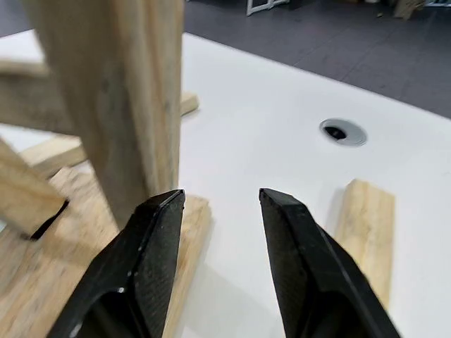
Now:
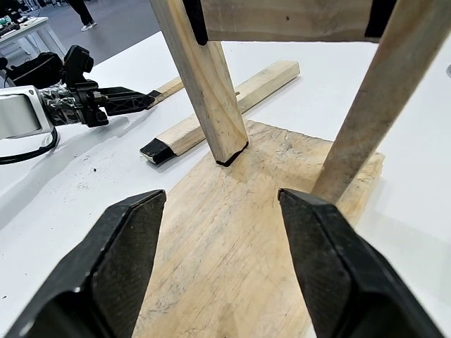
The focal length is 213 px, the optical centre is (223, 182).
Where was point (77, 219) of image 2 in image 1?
out of view
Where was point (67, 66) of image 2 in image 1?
out of view
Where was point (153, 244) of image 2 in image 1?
on the gripper
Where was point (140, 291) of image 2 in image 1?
on the gripper
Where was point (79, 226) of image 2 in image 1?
out of view
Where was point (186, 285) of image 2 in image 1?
out of view
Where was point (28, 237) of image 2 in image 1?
out of view
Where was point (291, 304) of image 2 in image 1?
out of view
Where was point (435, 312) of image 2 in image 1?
out of view
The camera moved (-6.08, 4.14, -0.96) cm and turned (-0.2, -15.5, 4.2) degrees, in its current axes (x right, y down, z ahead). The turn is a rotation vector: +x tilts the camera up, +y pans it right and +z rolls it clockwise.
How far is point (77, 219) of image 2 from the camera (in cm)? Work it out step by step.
In image 1: out of view, so can't triangulate
Estimated depth ≈ 23.1 cm
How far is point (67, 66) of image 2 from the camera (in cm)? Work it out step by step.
In image 1: out of view, so can't triangulate
Estimated depth ≈ 29.8 cm
